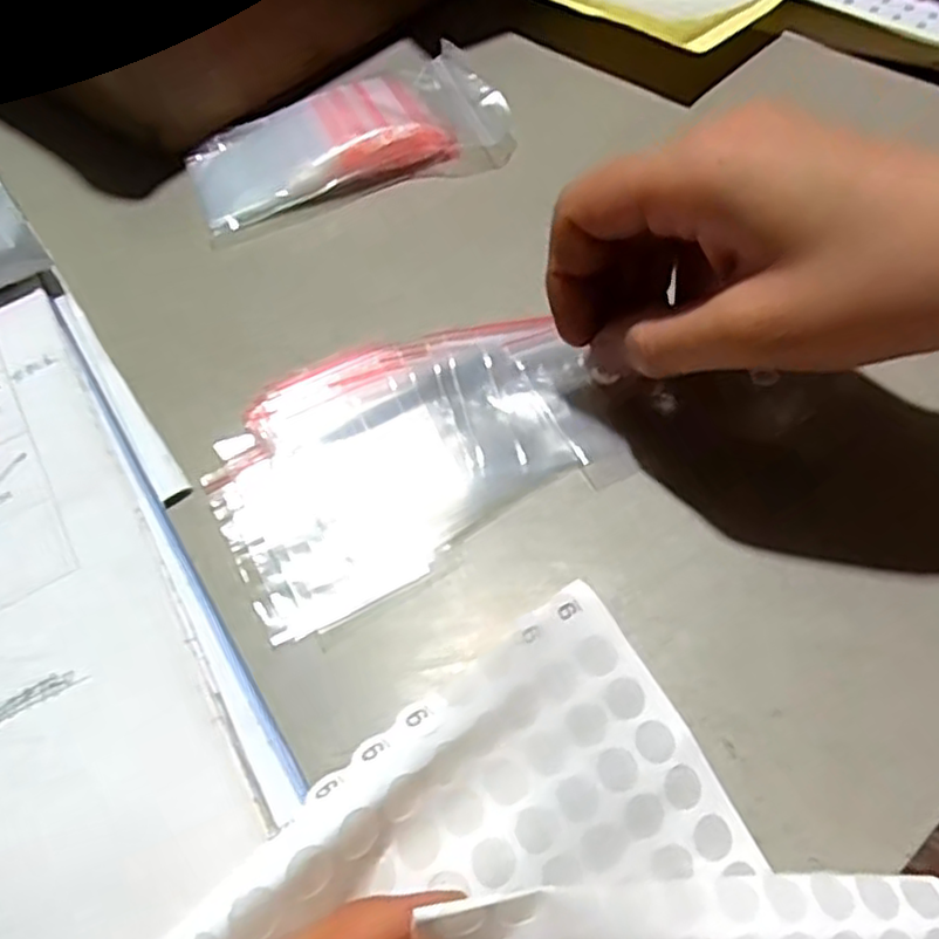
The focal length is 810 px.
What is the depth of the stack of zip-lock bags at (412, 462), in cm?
27.9
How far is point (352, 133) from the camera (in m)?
0.371
